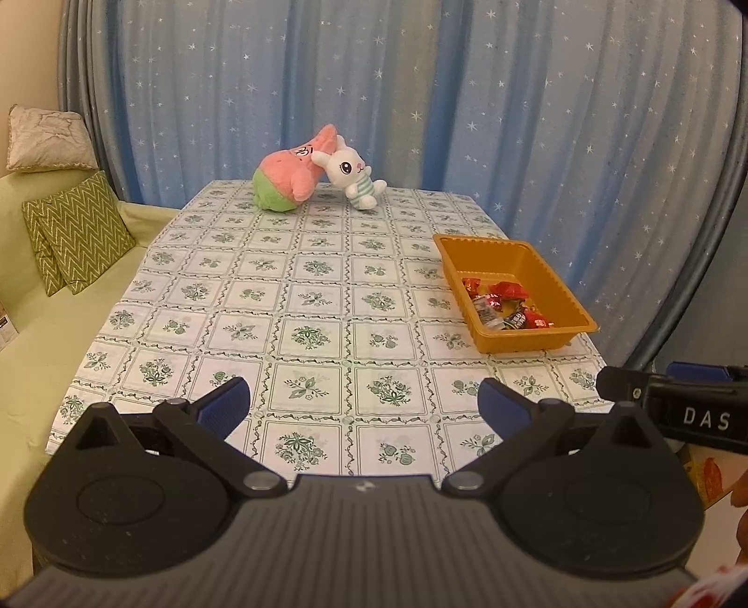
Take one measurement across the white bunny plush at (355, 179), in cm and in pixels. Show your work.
Real size ≈ 15.4 cm
Endpoints: (331, 154), (377, 202)
Size in pixels = √((377 - 331)² + (202 - 154)²) = 66 px
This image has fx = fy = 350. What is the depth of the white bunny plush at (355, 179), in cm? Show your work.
Depth = focal length × real size / size in pixels = 350 × 15.4 / 66 = 81.7 cm
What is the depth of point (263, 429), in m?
0.35
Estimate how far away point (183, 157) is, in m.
1.14
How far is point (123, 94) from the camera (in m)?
1.00
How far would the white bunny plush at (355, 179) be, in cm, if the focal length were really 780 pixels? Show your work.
Depth = focal length × real size / size in pixels = 780 × 15.4 / 66 = 182.0 cm
